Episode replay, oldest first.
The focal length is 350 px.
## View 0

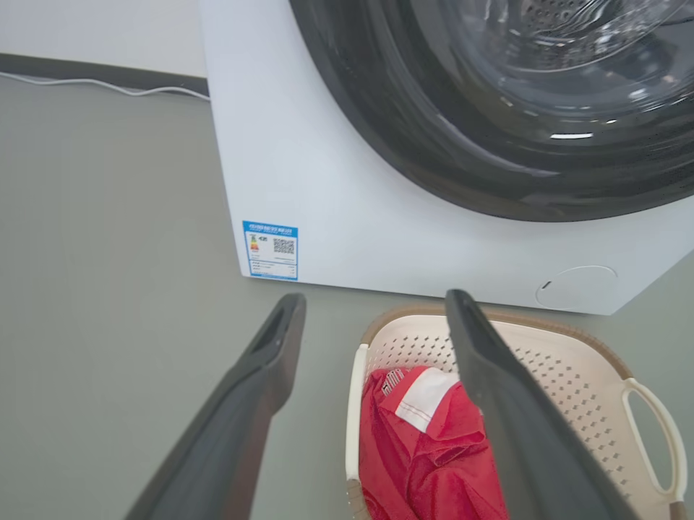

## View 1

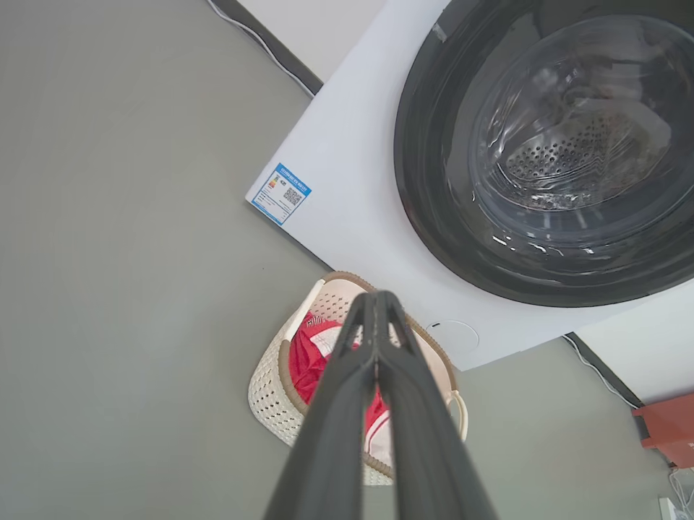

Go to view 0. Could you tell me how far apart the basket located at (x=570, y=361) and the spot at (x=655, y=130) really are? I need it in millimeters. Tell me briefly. Around 262 millimeters.
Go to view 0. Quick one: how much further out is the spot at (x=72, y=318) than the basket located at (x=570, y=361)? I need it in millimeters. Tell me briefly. 115 millimeters more distance.
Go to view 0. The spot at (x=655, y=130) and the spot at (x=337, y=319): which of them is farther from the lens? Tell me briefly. The spot at (x=337, y=319) is farther.
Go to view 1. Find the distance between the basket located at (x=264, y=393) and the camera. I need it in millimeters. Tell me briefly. The basket located at (x=264, y=393) sits about 473 millimeters away.
